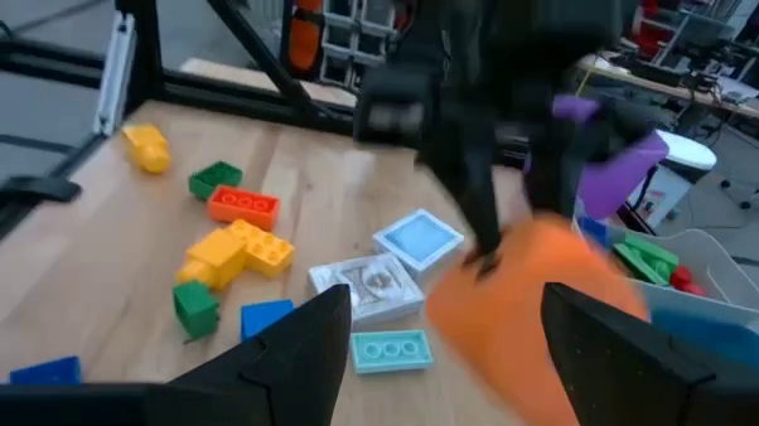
Considering only the small white card at (419,238) and the blue brick at (261,314), is the small white card at (419,238) in the foreground or the background?
the background
Which direction, left or right, would the blue brick at (261,314) need to go to end up on the other side of the small white card at (419,238) as seen by the camera?
right
If the blue brick at (261,314) were moved farther out on its current side of the gripper, which way would it go in the image, right or left?
left
If this photo were converted to a disparity image with closer points shown lighter, which would be darker, the small white card at (419,238) or the blue brick at (261,314)?
the small white card
